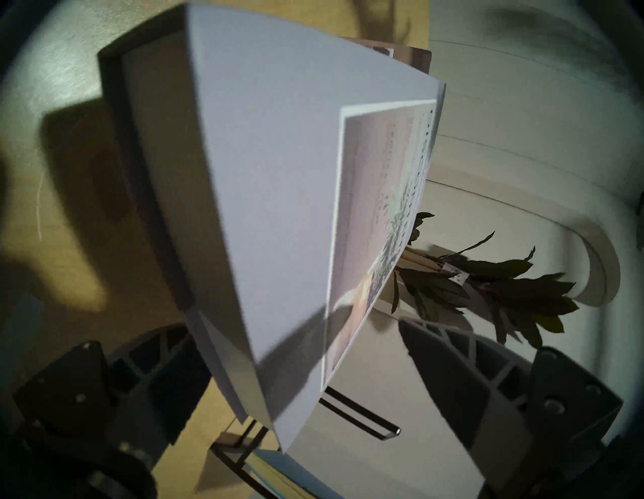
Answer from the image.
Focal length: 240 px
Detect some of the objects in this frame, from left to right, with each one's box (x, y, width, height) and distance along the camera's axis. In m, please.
1. blue book: [254, 450, 90, 49]; 0.214 m
2. brown box: [346, 38, 85, 36]; 0.192 m
3. green leafy plant: [392, 232, 186, 116]; 1.001 m

